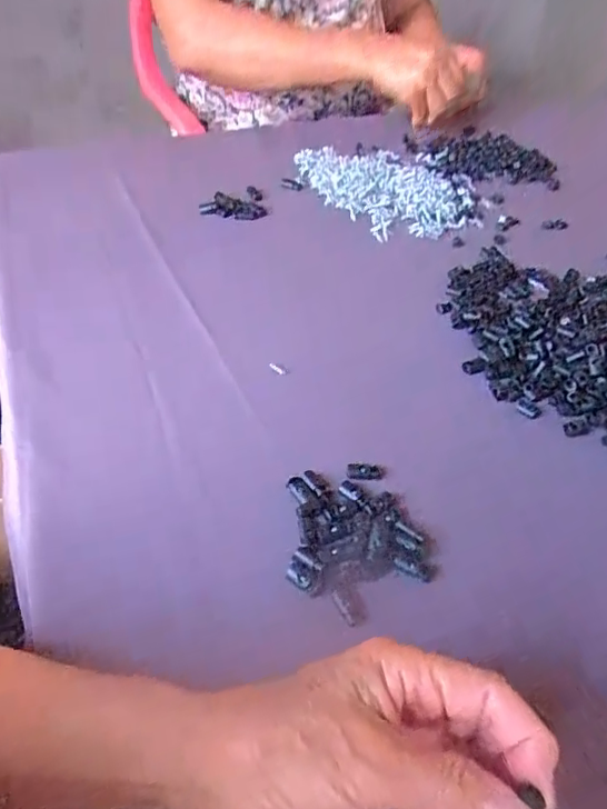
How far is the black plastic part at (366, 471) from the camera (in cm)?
40.4
